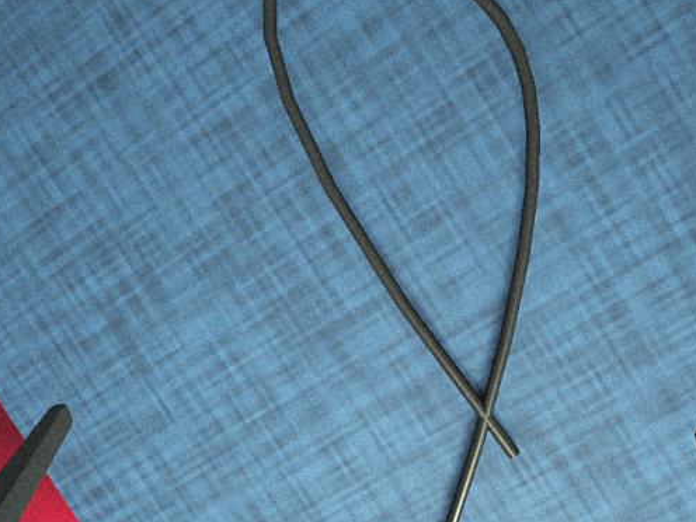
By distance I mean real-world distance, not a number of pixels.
The distance from pixel (x=510, y=288) to pixel (x=272, y=63) is 10.7cm.
Straight-line distance, pixel (x=473, y=453) to pixel (x=547, y=192): 9.0cm.
The estimated depth of pixel (x=547, y=192) from the camera is 17.7cm.
The depth at pixel (x=510, y=288) is 17.8cm.
Looking through the camera, pixel (x=692, y=317) is about 17.4cm away.
Going straight from pixel (x=208, y=52) to pixel (x=397, y=251) covers 9.2cm.
